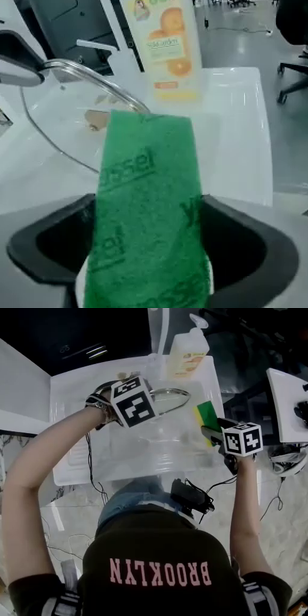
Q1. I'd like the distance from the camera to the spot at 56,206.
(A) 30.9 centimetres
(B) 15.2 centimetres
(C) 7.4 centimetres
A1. C

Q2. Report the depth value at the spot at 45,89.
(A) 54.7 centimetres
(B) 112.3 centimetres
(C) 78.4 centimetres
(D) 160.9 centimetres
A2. A

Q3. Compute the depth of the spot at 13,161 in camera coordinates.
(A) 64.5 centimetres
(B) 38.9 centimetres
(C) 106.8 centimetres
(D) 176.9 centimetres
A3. B

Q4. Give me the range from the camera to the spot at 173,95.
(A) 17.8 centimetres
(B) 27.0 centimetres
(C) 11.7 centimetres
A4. B

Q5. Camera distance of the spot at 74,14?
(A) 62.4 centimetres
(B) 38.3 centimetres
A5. B

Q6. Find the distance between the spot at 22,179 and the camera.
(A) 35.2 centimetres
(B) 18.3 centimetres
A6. A

